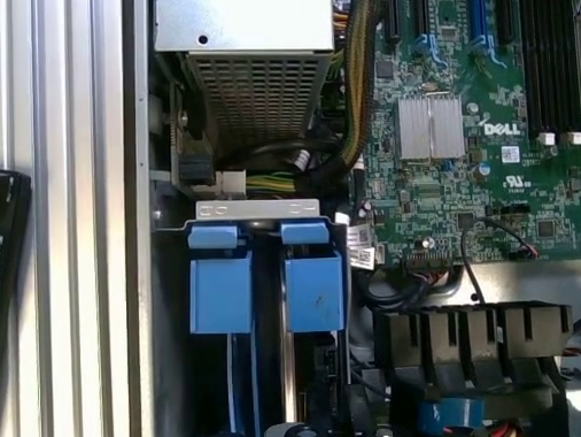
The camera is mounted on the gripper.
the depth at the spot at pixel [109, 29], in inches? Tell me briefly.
It's about 12.8 inches away.
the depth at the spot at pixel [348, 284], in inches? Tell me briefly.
It's about 6.3 inches away.
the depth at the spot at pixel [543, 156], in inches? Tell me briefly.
It's about 12.2 inches away.
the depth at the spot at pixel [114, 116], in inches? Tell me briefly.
It's about 12.6 inches away.
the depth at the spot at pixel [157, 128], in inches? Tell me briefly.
It's about 6.4 inches away.
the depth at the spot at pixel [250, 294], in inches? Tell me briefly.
It's about 6.4 inches away.
